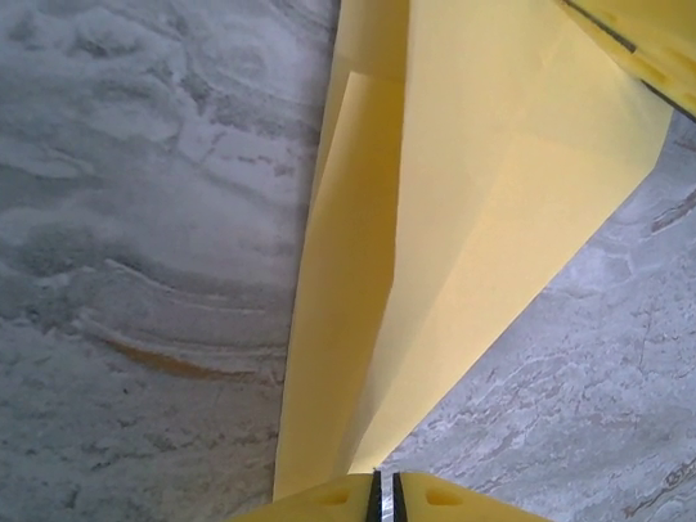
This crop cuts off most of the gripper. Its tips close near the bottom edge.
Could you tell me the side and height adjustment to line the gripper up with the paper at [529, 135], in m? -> 0.028m right and 0.060m up
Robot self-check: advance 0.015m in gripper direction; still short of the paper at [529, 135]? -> yes
